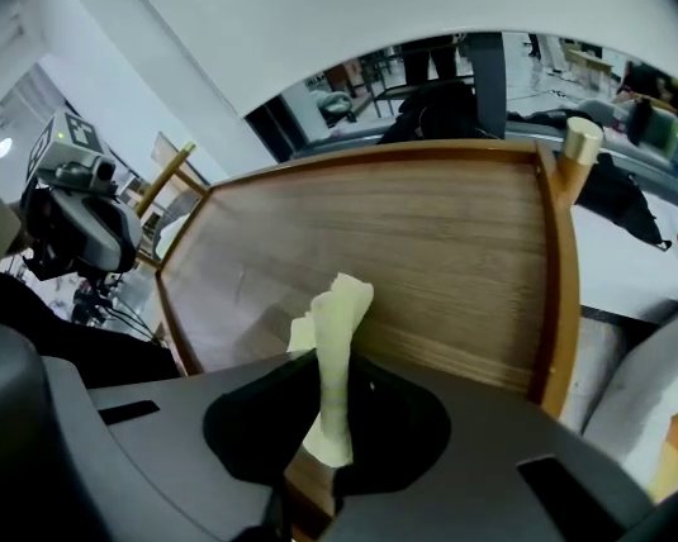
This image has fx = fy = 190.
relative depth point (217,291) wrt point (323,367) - 12.2 centimeters
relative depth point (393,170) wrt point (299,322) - 2.8 centimeters
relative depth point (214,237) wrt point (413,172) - 13.9 centimeters
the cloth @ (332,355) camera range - 9.2 centimeters
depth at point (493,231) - 10.1 centimeters
